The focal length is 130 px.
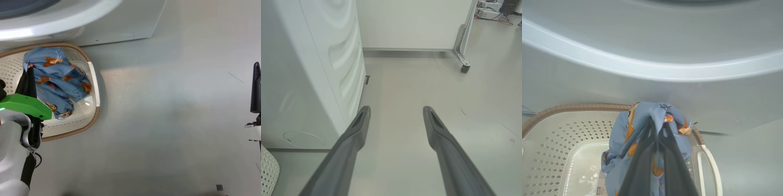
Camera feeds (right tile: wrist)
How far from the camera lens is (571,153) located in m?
0.291

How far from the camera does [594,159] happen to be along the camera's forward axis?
0.304 meters

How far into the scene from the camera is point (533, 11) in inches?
5.10

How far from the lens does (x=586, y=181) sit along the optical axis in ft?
0.915

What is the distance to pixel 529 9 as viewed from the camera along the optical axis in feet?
0.420

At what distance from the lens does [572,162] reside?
11.40 inches

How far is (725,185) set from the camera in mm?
366
